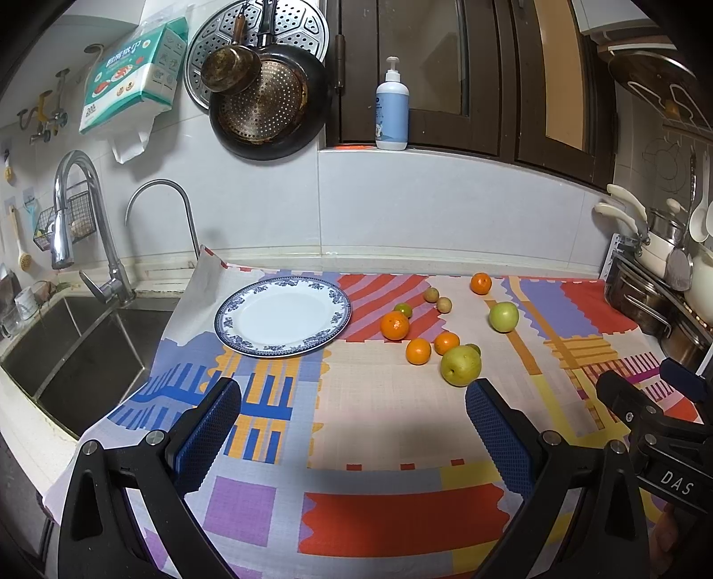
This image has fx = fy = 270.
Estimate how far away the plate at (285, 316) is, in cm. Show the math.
Physical size: about 21.8 cm
Edge pixels: (214, 328), (350, 304)
Size in the image = sqrt((350 - 214)^2 + (328 - 304)^2) = 138 px
Depth = focal length * physical size / size in the image = 270 * 21.8 / 138 = 42.7 cm
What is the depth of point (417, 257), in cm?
52.6
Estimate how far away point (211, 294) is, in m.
0.470
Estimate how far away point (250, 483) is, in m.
0.201
